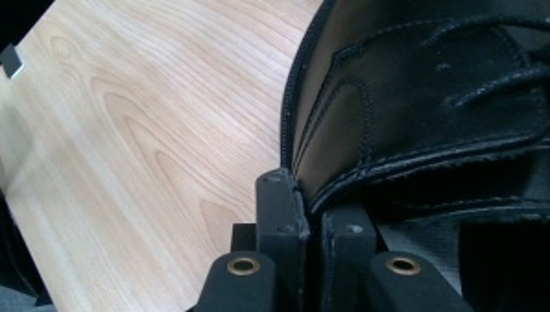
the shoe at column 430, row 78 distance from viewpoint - 9.6 cm.
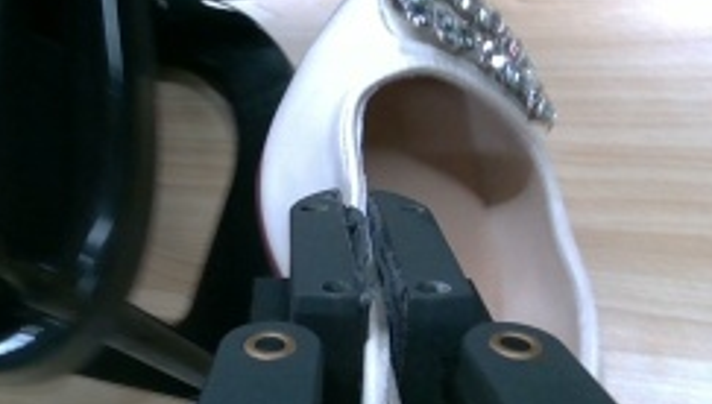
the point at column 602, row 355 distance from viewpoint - 23.6 cm.
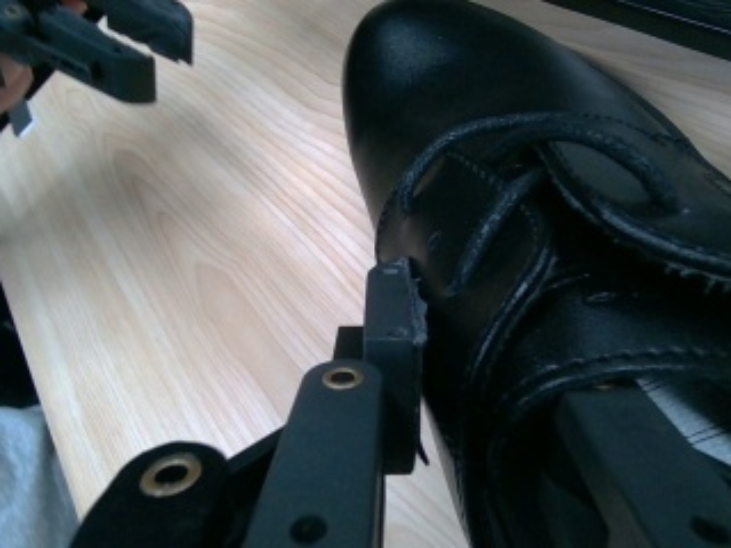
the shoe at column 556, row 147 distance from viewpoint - 9.4 cm.
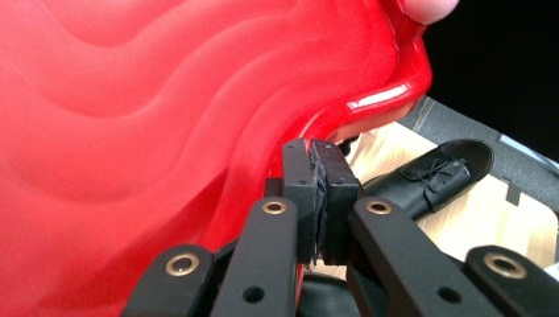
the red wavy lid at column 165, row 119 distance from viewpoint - 10.9 cm.
